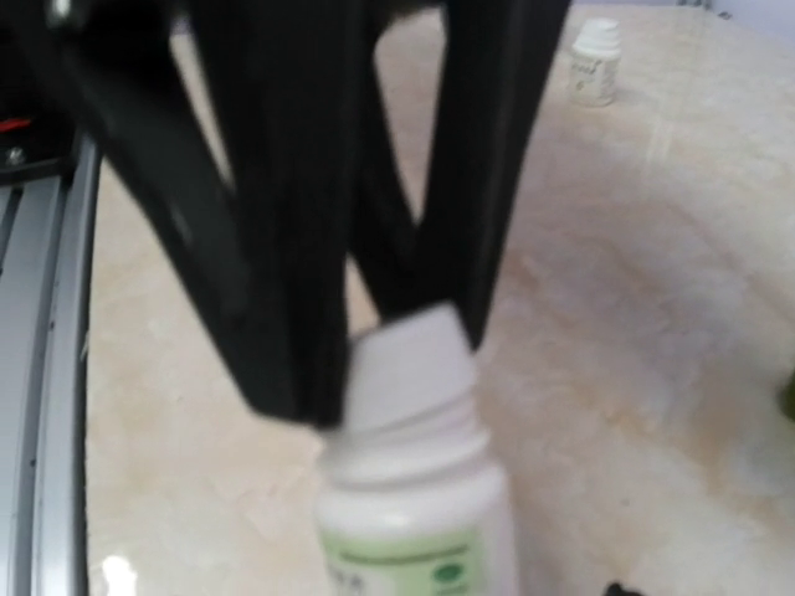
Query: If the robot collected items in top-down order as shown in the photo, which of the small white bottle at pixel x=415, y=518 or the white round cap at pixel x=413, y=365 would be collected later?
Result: the small white bottle
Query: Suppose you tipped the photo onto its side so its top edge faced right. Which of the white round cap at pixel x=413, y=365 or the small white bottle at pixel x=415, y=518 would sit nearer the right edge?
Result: the white round cap
